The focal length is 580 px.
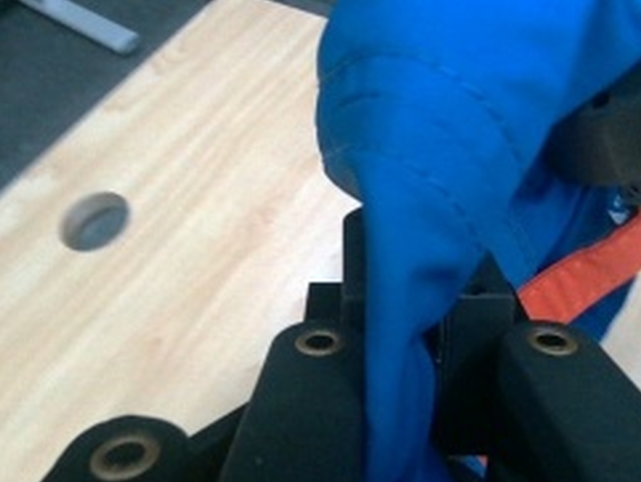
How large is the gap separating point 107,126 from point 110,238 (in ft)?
0.355

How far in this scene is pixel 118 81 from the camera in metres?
1.433

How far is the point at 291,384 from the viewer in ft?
0.224

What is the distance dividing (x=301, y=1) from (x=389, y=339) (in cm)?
152.9

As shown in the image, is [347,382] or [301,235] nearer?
[347,382]

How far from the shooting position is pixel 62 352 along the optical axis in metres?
0.361

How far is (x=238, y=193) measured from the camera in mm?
404

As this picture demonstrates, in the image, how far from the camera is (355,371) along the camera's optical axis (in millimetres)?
71

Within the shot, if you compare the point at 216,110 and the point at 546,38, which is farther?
the point at 216,110

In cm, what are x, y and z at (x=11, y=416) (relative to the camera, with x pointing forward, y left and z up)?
(34.4, 17.9, -10.2)

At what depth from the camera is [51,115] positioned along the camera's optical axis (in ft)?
4.616

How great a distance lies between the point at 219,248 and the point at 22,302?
0.133 m

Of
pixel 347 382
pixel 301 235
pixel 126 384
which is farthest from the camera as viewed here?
pixel 301 235

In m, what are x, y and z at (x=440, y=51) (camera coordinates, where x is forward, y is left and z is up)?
(0.081, -0.017, 0.027)

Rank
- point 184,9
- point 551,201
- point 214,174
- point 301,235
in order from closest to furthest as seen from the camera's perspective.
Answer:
point 551,201, point 301,235, point 214,174, point 184,9

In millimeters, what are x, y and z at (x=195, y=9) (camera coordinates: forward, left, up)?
(1533, 329, 613)

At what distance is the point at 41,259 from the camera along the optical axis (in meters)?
0.402

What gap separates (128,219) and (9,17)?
1593mm

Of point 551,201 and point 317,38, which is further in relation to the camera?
point 317,38

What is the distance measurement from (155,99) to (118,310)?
0.609 ft

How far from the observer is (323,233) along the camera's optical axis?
37.5 cm

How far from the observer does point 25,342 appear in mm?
369
